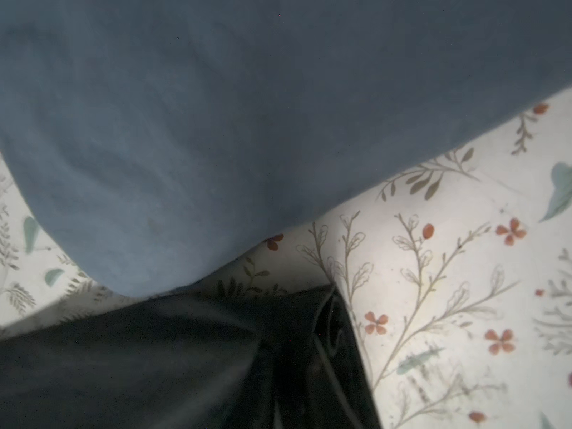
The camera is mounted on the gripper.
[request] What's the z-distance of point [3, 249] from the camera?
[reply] Around 21.3 cm.
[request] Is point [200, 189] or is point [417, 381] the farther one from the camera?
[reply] Point [417, 381] sits farther back.
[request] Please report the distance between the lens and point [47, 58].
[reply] 10.7 cm from the camera.
